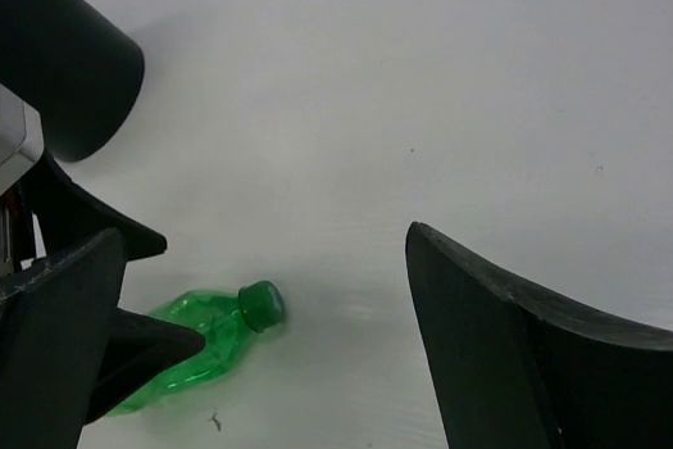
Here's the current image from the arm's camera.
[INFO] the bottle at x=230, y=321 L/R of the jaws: left
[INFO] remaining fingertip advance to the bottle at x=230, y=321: 6.0 centimetres
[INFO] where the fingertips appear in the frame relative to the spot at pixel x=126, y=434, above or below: above
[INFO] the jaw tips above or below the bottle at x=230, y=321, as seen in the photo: above
